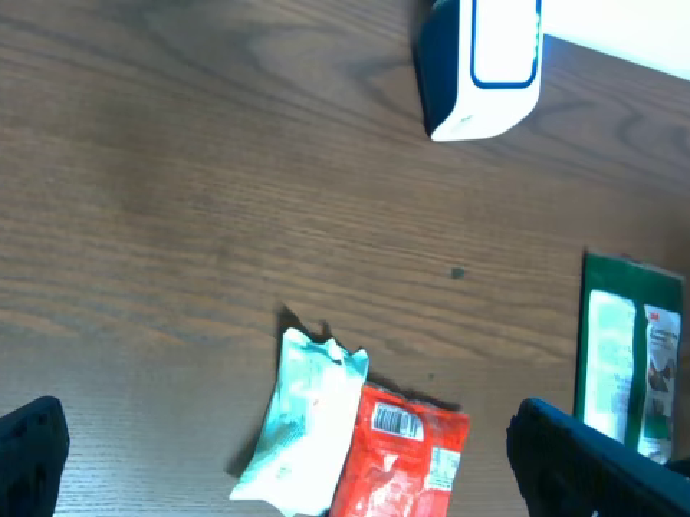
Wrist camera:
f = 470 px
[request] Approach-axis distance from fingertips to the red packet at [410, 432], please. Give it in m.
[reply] 0.197 meters
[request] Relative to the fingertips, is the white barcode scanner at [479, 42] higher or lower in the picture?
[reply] Higher
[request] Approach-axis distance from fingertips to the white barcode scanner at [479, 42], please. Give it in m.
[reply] 0.347 meters
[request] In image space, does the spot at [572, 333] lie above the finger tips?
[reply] Yes
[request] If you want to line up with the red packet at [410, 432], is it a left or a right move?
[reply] Right
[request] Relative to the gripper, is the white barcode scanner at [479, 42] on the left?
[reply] No
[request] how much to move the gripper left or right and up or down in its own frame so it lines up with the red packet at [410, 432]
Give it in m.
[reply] Right: 0.099 meters, then down: 0.211 meters
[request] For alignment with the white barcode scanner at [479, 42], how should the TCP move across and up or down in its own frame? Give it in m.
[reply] Right: 0.159 meters, then up: 0.064 meters
